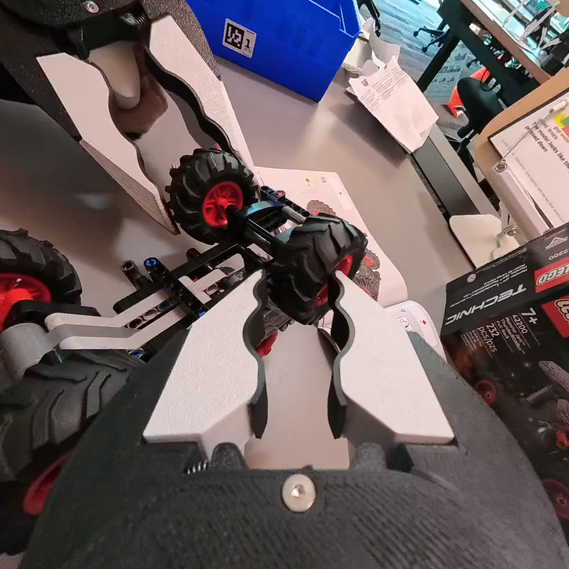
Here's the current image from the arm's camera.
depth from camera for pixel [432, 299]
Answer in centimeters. 33.5 centimeters
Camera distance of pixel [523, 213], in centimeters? 30.9 centimeters
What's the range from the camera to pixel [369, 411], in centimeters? 6.5 centimeters
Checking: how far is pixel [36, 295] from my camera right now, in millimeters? 134 millimeters
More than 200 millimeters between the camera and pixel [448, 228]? yes
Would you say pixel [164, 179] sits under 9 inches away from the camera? no
